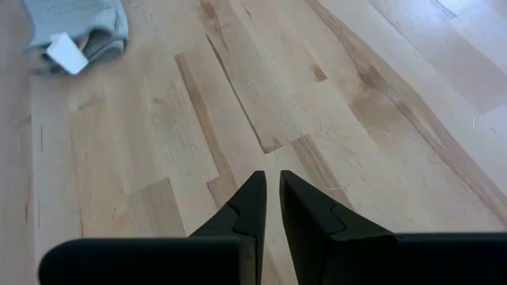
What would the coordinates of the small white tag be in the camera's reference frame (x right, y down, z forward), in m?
(-0.206, -0.100, 0.279)

